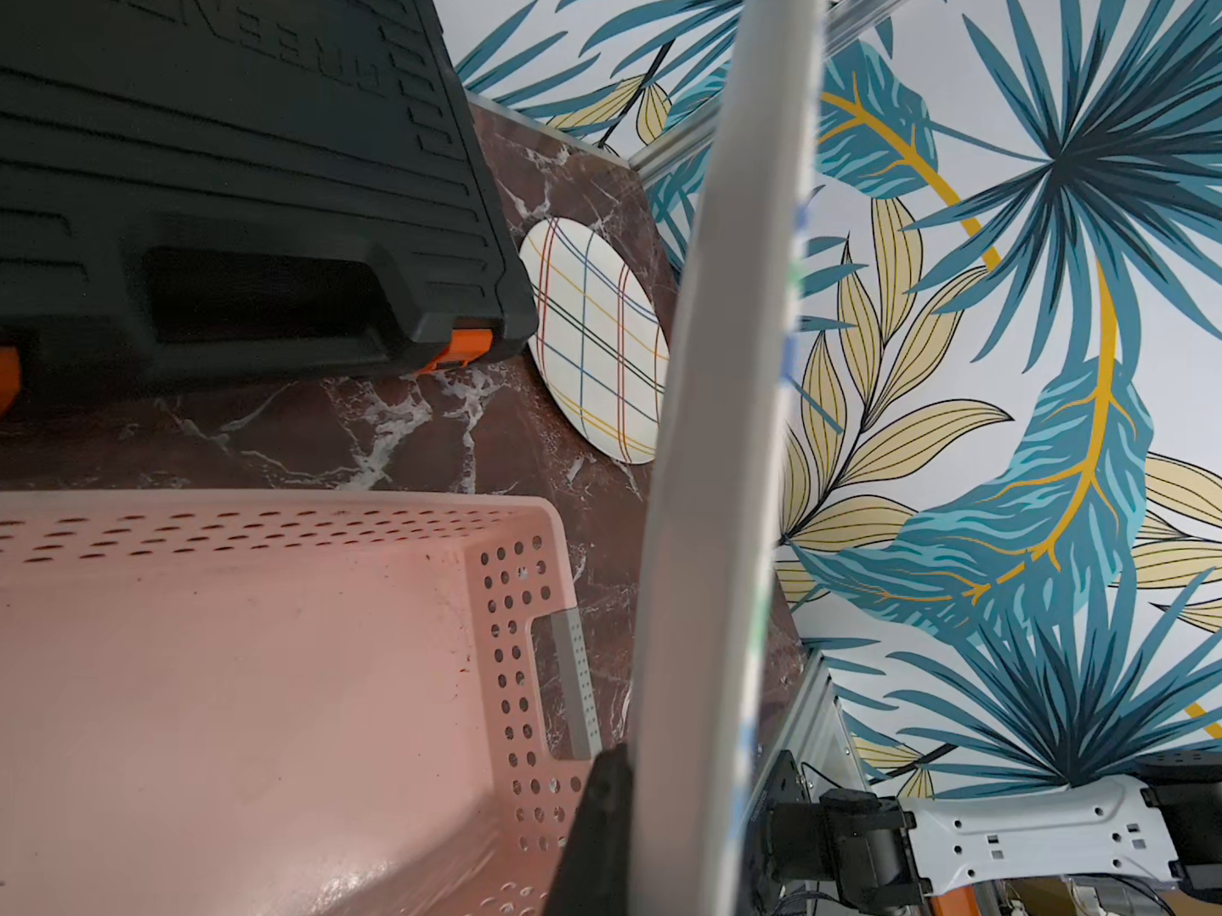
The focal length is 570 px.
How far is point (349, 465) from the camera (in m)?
0.35
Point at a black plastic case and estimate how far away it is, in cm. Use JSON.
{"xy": [158, 177], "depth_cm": 23.2}
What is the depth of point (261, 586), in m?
0.29
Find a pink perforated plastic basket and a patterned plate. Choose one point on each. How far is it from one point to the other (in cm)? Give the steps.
Pink perforated plastic basket: pixel (186, 721), depth ≈ 25.0 cm
Patterned plate: pixel (600, 350), depth ≈ 60.3 cm
Gap across the image ≈ 26.1 cm
Depth gap = 60.3 - 25.0 = 35.3 cm
Straight-line distance = √(gap across the image² + depth gap²) = √(26.1² + 35.3²) = 43.9 cm
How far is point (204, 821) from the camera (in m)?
0.25
